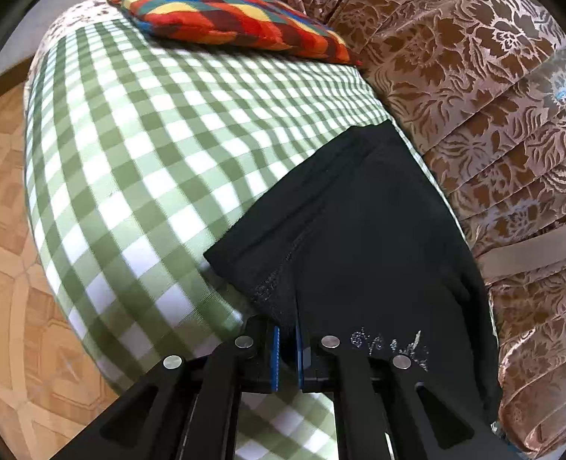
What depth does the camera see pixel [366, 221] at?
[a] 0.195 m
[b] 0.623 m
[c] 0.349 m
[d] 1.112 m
a
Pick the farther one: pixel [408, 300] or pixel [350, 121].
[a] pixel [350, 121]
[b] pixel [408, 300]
a
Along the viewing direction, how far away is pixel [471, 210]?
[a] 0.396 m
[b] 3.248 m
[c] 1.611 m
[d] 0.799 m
a
